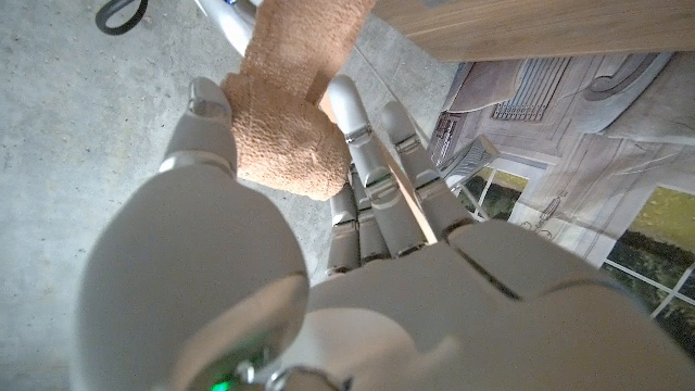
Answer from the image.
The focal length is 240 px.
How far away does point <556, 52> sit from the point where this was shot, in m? 0.520 metres from the camera.
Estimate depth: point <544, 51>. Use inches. It's roughly 21.1 inches from the lens.
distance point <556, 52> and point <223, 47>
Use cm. It's about 80.2 centimetres.
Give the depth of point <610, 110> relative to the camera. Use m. Looks like 0.455 metres.
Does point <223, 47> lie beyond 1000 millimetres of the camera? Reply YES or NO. NO
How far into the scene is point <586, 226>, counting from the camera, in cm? 43.6 centimetres or so.
